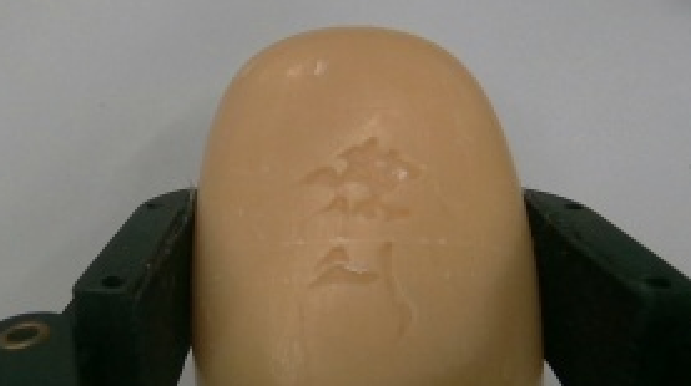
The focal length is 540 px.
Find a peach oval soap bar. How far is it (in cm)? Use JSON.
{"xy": [367, 329], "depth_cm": 7.3}
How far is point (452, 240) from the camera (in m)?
0.078
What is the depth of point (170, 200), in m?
0.094
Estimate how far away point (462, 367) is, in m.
0.074
